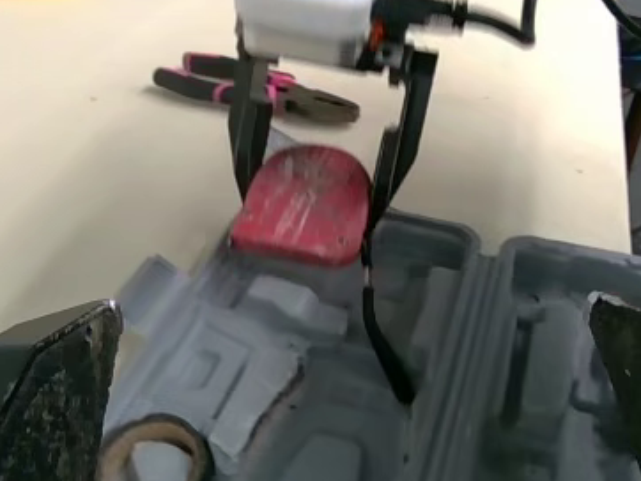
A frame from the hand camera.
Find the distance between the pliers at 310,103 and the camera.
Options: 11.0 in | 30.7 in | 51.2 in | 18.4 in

18.4 in

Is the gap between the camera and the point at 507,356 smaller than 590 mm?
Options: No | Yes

Yes

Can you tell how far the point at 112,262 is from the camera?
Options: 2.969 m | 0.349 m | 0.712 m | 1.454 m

0.349 m

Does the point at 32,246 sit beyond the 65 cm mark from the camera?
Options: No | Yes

No

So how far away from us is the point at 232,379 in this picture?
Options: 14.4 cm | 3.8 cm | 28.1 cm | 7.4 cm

28.1 cm

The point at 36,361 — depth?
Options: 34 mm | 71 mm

71 mm

